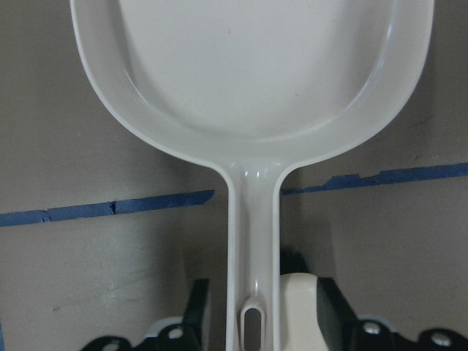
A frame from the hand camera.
* **approach-axis distance from fingertips to the white dustpan at 252,91:** 0.09 m
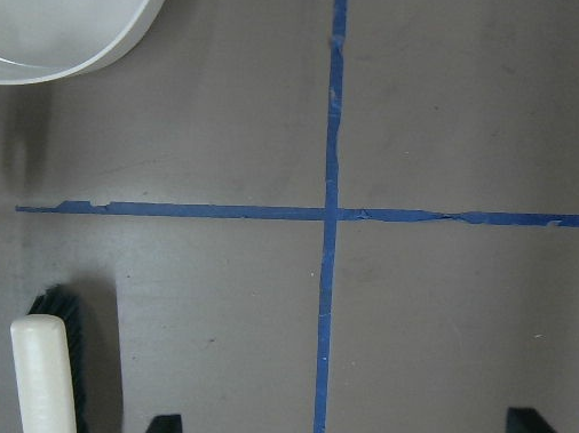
* **approach-axis distance from fingertips to the white dustpan at 15,19:** 0.25 m
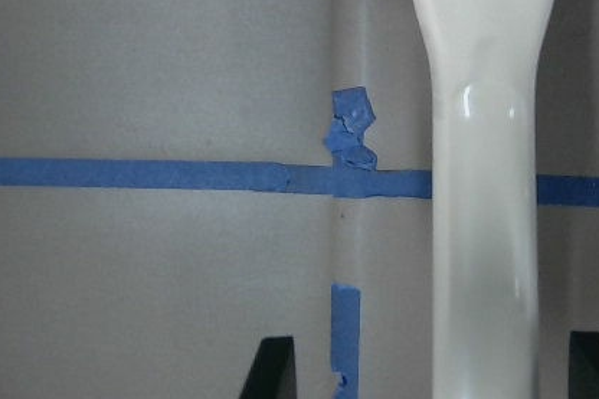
* **approach-axis distance from fingertips to the blue tape grid at 340,182:** 0.06 m
